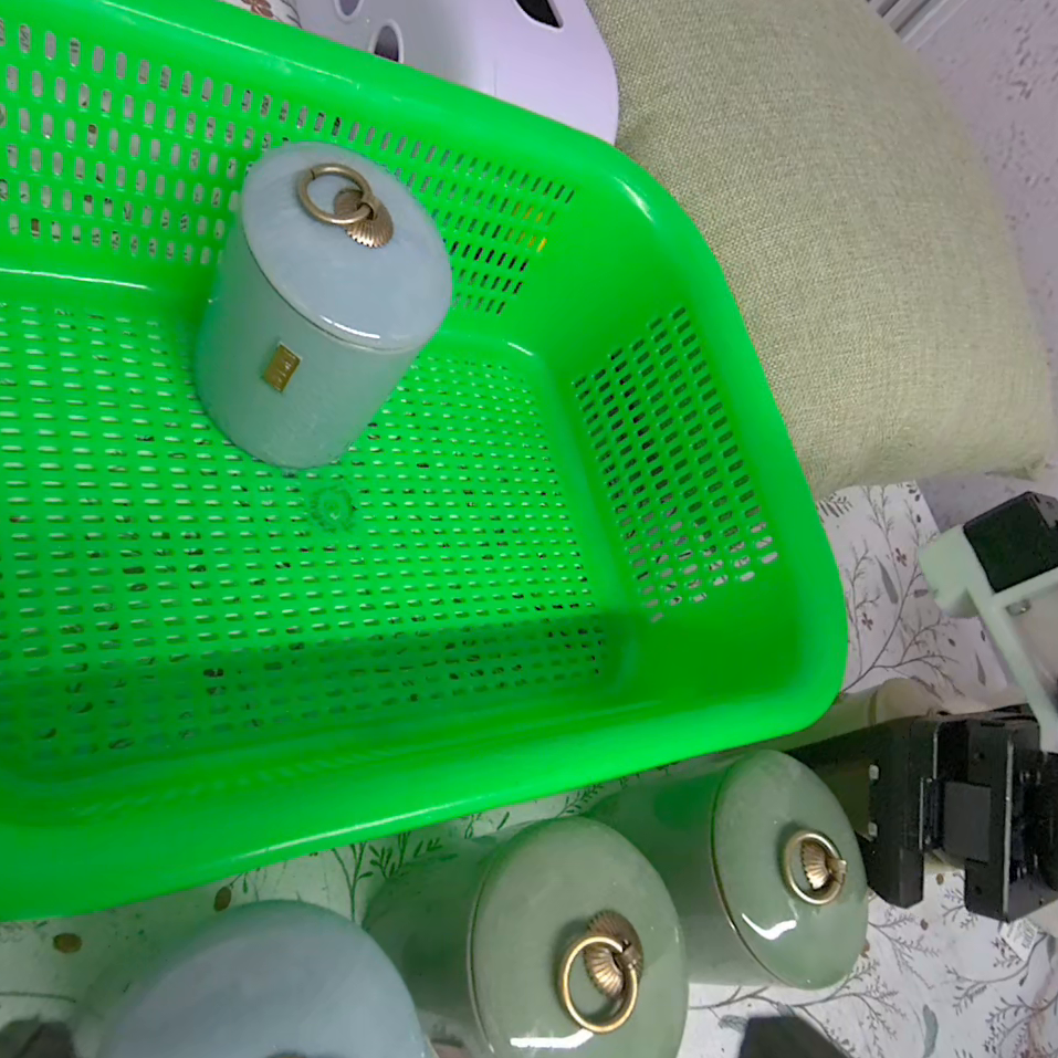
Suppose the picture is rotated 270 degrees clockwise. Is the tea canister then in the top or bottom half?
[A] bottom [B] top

A

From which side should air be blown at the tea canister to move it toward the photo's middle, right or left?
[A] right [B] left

B

